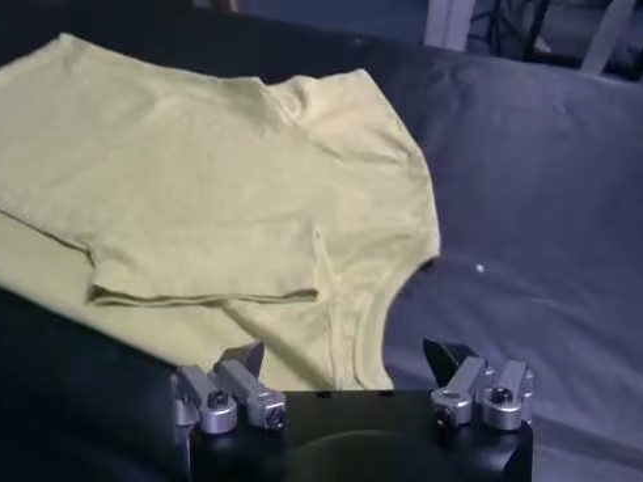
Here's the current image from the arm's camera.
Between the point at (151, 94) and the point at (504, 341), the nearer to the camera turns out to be the point at (504, 341).
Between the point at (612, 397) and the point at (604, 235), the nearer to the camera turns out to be the point at (612, 397).
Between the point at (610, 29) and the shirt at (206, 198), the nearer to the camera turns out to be the shirt at (206, 198).
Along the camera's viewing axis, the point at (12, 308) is 329 millimeters out.
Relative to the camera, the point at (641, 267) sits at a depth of 346 millimeters.
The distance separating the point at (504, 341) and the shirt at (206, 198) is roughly 280 millimeters.
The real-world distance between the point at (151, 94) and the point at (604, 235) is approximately 508 millimeters.
